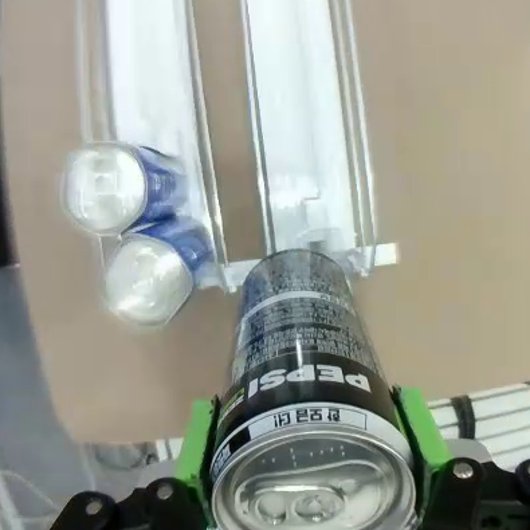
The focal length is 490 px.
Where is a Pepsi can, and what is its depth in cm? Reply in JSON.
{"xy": [120, 185], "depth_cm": 24.4}
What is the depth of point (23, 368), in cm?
133.6
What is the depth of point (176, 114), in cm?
36.7
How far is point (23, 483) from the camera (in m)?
1.39
